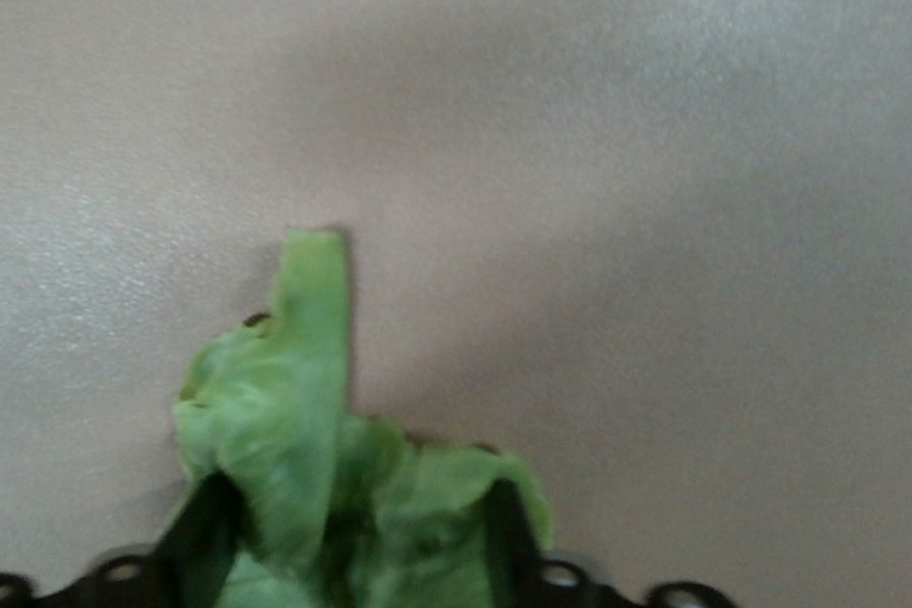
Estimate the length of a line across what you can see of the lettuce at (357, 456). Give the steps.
Actual span: about 7.0 cm
Edges: (182, 456), (512, 456)
Span in pixels = 512 - 182 = 330 px
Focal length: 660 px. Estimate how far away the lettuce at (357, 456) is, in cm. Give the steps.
Distance from the camera = focal length * actual span / span in pixels = 660 * 7.0 / 330 = 14.0 cm
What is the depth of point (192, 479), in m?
0.142
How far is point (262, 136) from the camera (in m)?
0.142
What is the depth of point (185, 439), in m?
0.134
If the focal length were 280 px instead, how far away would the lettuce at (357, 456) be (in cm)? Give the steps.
Distance from the camera = focal length * actual span / span in pixels = 280 * 7.0 / 330 = 5.9 cm
